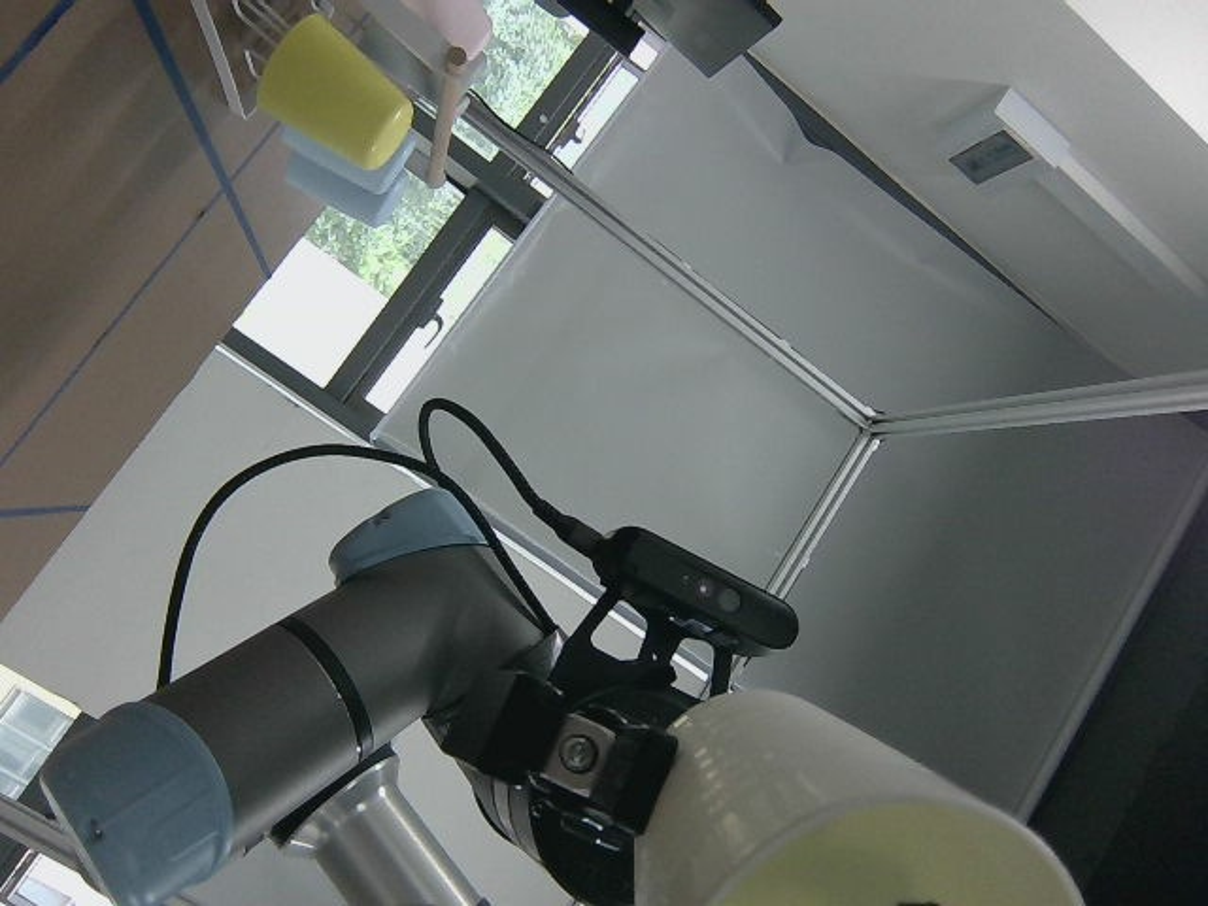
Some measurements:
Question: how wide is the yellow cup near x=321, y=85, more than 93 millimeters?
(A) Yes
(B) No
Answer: B

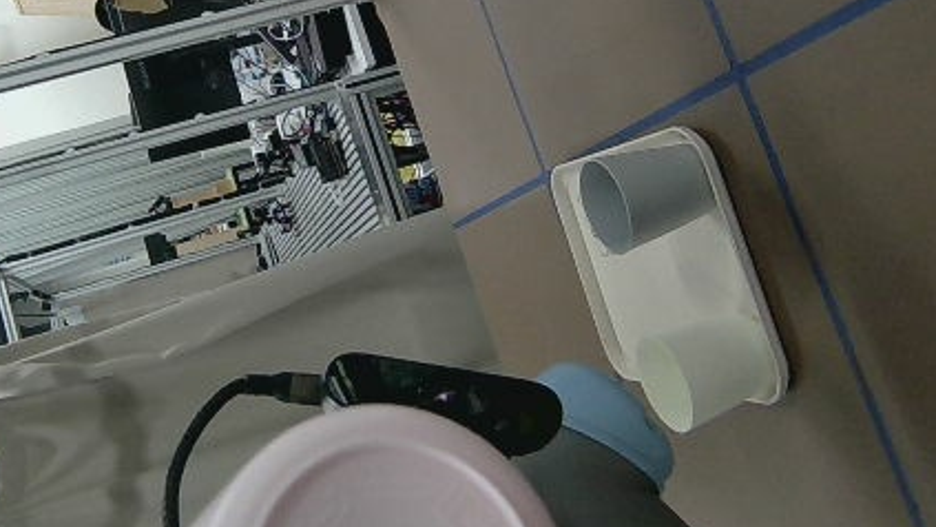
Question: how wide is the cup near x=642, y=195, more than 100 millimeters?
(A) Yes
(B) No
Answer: B

